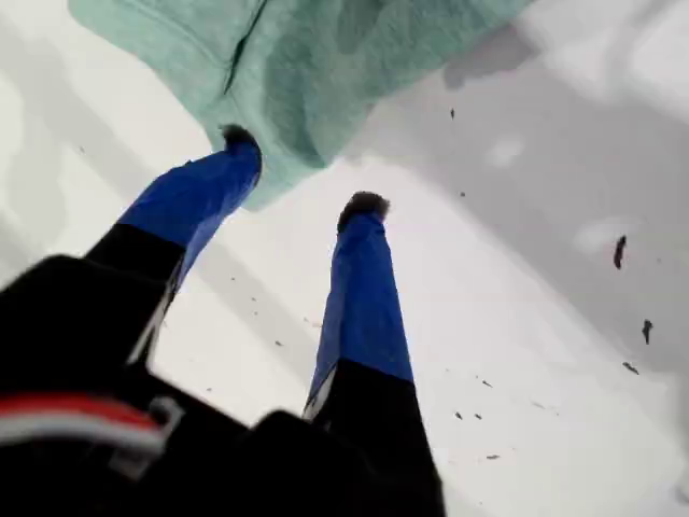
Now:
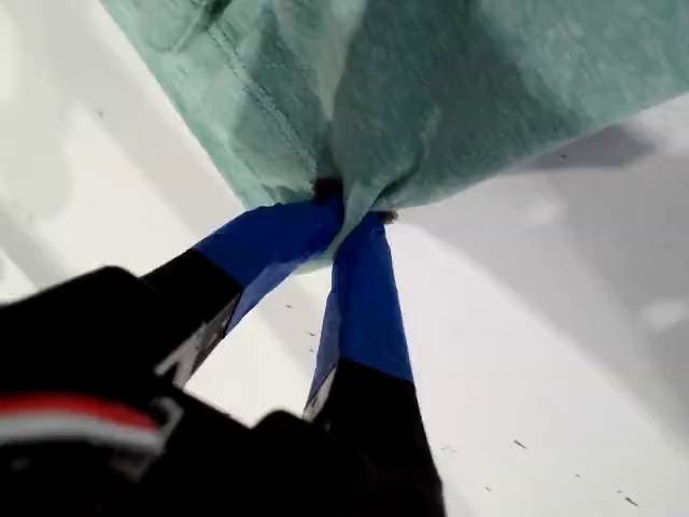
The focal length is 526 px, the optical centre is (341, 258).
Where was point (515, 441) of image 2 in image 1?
hidden
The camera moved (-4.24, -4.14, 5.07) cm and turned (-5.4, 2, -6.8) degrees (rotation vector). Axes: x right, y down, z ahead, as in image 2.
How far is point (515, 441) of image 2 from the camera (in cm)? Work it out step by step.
Same point in image 1: hidden, so can't triangulate
Depth ≈ 18.2 cm
